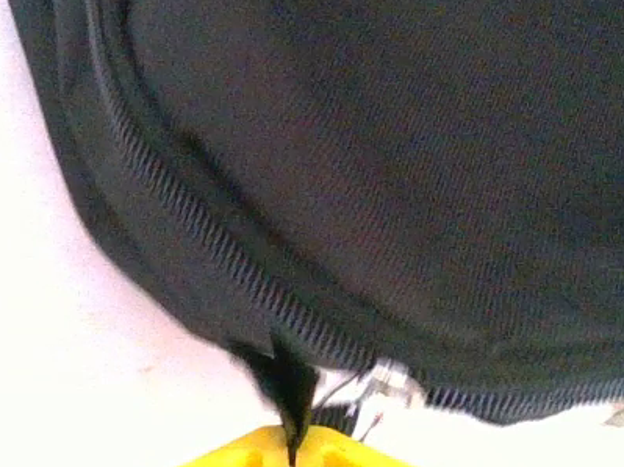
### Using depth, how far is point 33,252 from point 58,105? Roughly is fine. Reply in plain English.
Roughly 4 cm.

### Report the depth value at point 33,252. Roughly is fine. Reply in plain English.
It's about 17 cm away.

### Which of point 602,431 or point 58,105 is the shorter distance from the camera? Reply in plain English.
point 58,105

### What is the distance between the camera and point 46,44? Roughly is fine. Reply in plain English.
The depth is 16 cm.

